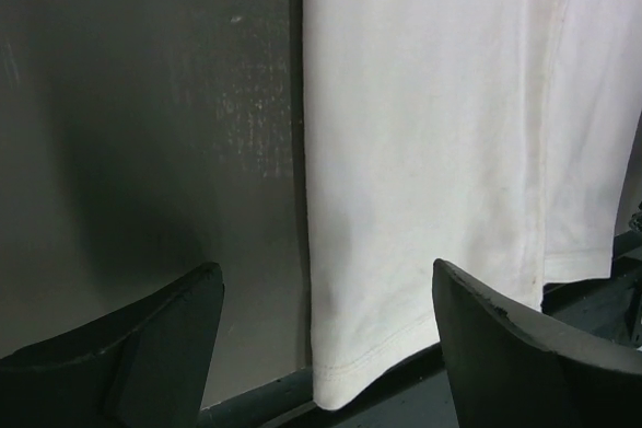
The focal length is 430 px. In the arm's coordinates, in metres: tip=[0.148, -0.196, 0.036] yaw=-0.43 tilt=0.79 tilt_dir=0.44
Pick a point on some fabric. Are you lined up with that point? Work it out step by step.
Fabric: at (476, 81)
Spot straight below the gripper: (291, 249)
Gap right in the image ≈ 0.089 m
Gap up in the image ≈ 0.064 m
Image right, in the arm's axes = (cos(yaw), sin(yaw)) = (cos(-0.43), sin(-0.43)) = (0.909, -0.417)
Image up, in the arm's axes = (-sin(yaw), cos(yaw)) = (0.417, 0.909)
Move = gap right × image right + gap up × image up = 0.089 × (0.909, -0.417) + 0.064 × (0.417, 0.909) = (0.108, 0.021) m
Goal = tip + move = (0.148, -0.196) + (0.108, 0.021) = (0.256, -0.175) m
Length of the move = √(0.108² + 0.021²) = 0.110 m
Lined up (within 0.02 m)? 0.110 ≥ 0.02, so no
